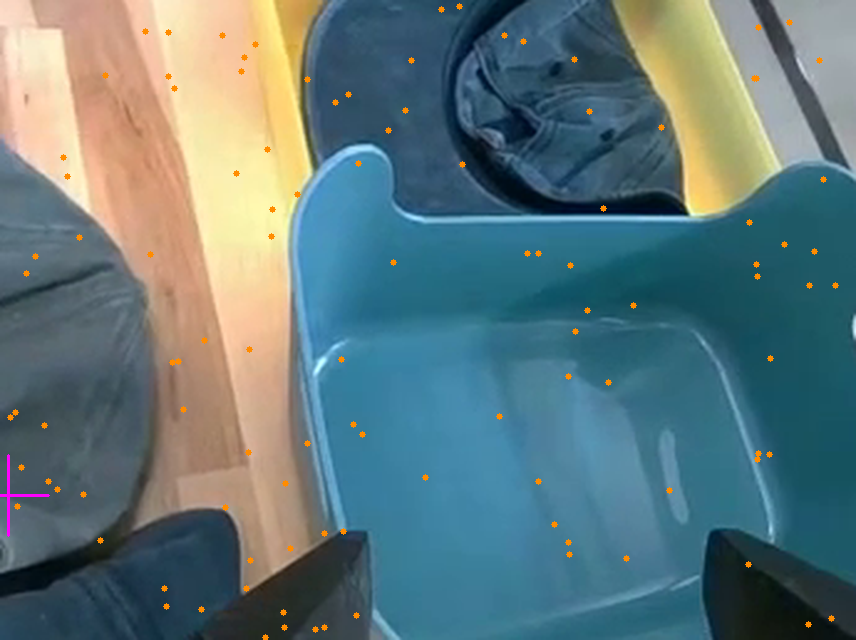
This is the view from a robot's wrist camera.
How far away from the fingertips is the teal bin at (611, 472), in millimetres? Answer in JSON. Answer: {"estimate_mm": 293}
